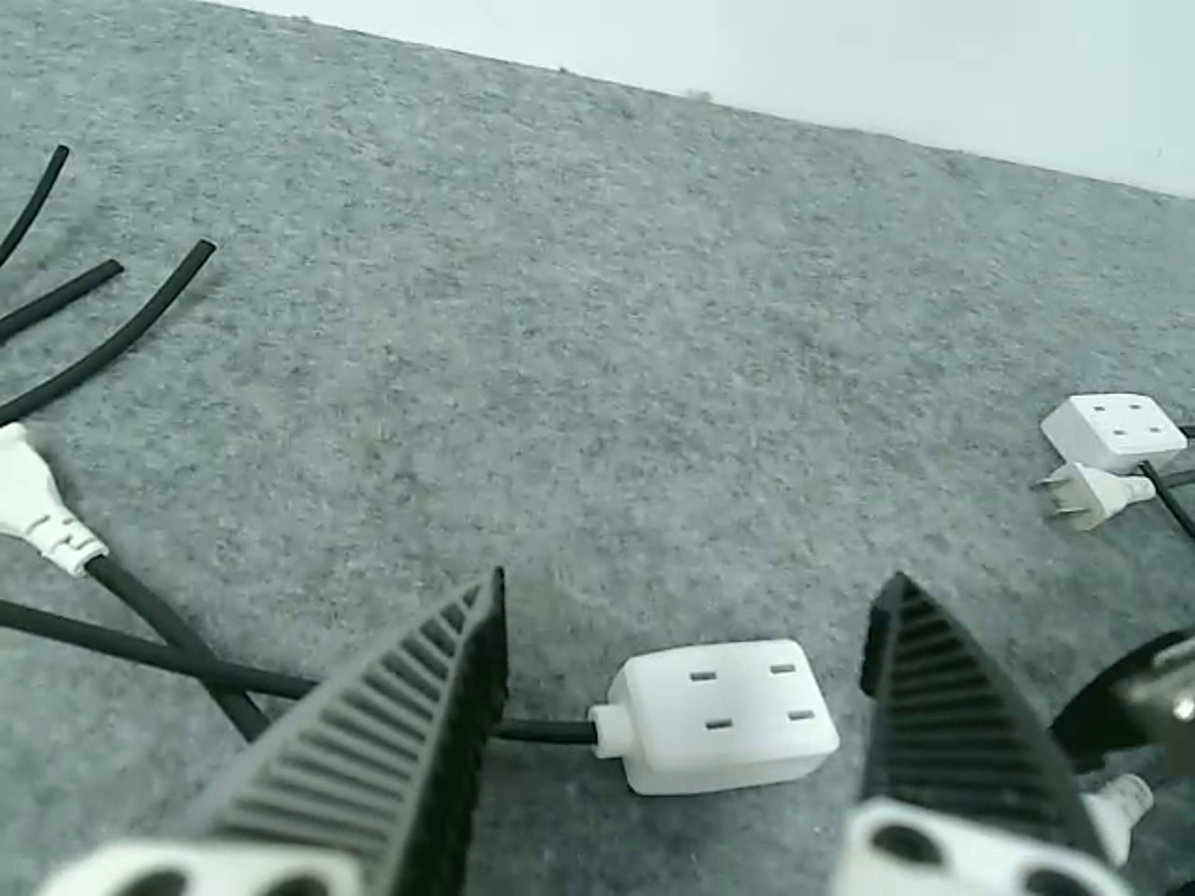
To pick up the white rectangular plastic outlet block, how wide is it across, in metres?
Just about 0.032 meters.

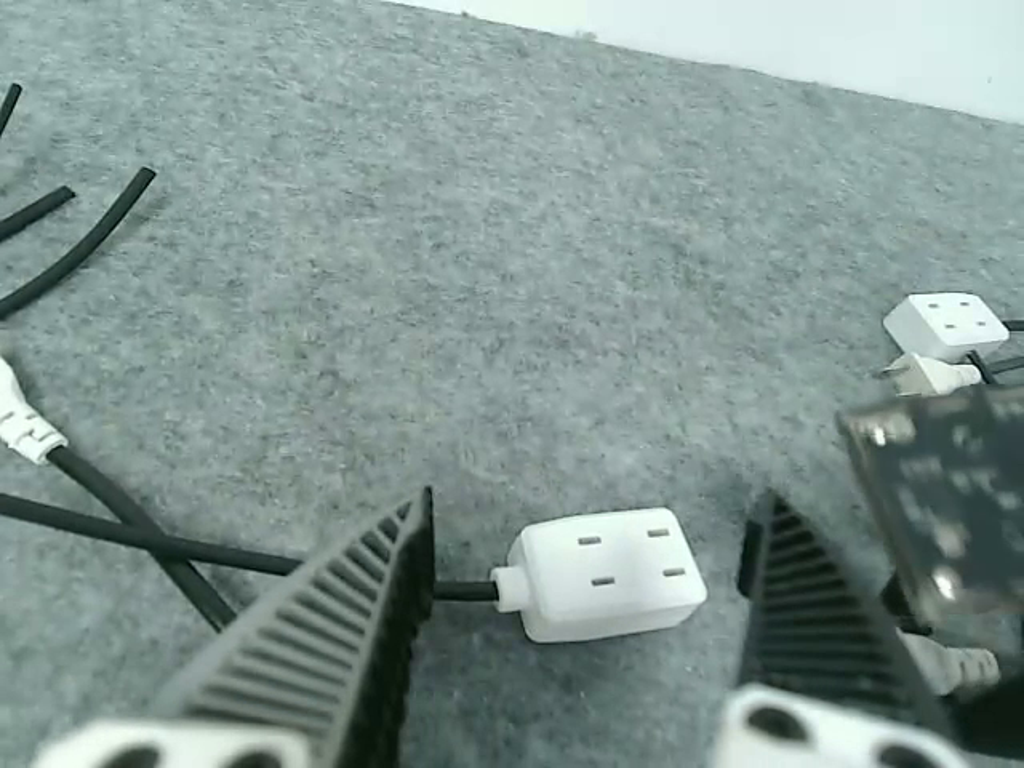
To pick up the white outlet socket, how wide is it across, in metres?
Just about 0.032 meters.

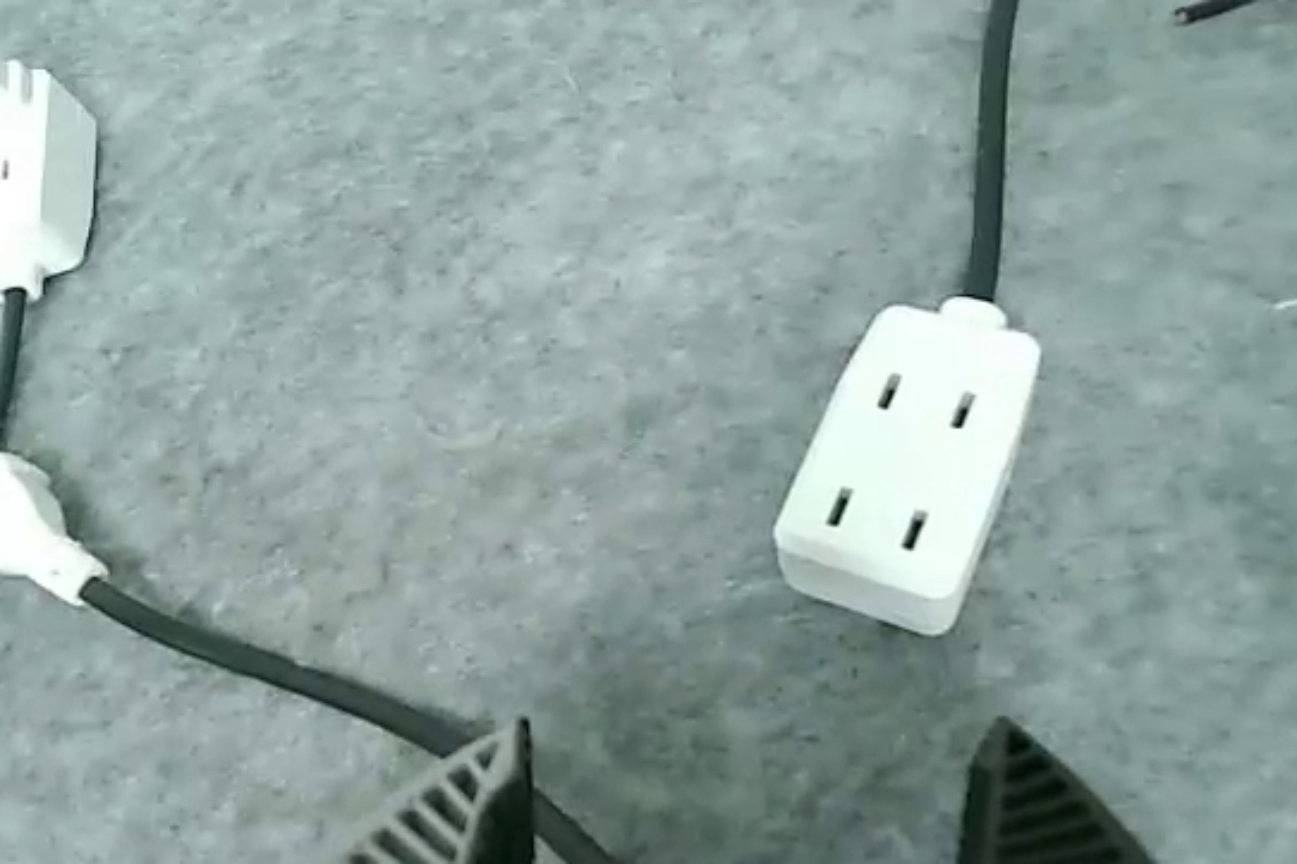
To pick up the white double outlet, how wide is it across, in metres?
Just about 0.027 meters.

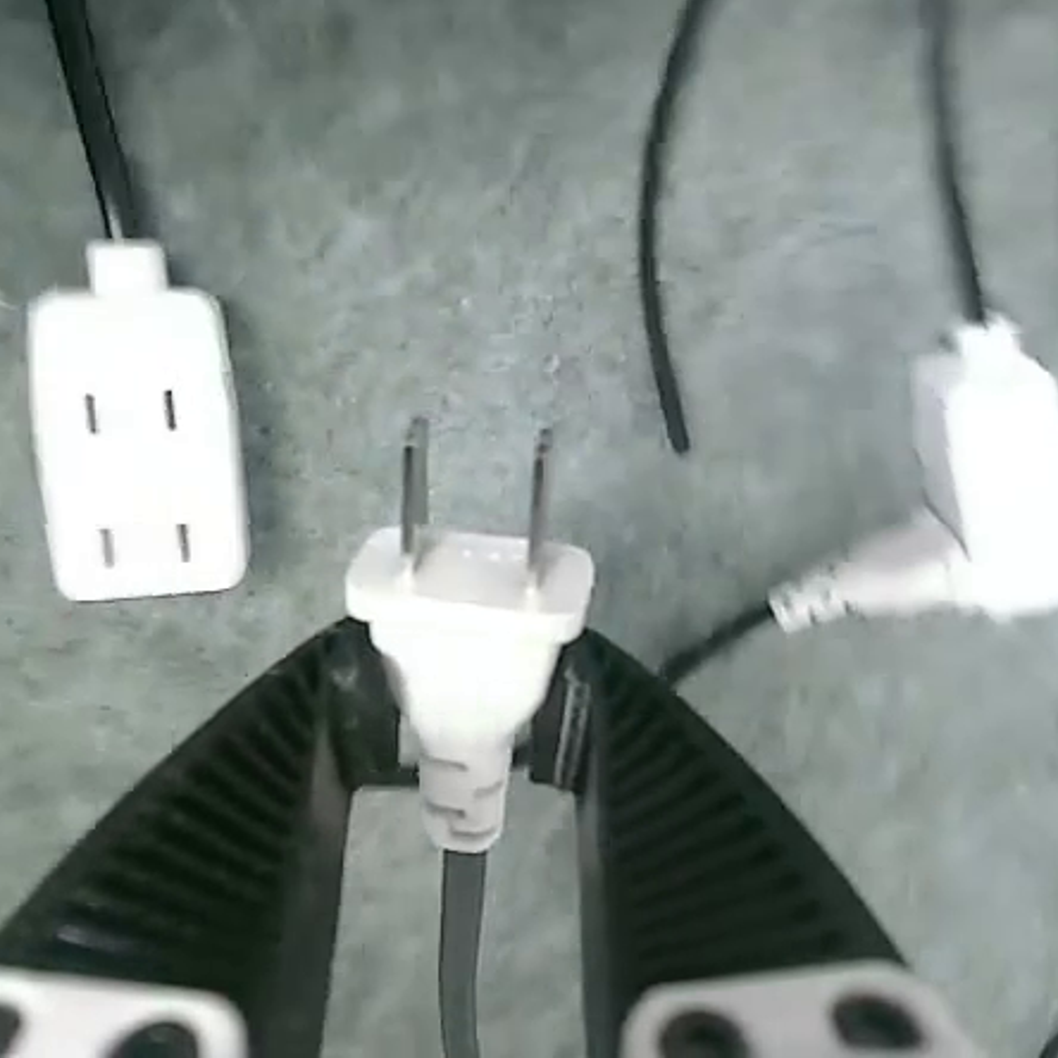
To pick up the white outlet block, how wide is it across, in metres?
Just about 0.031 meters.

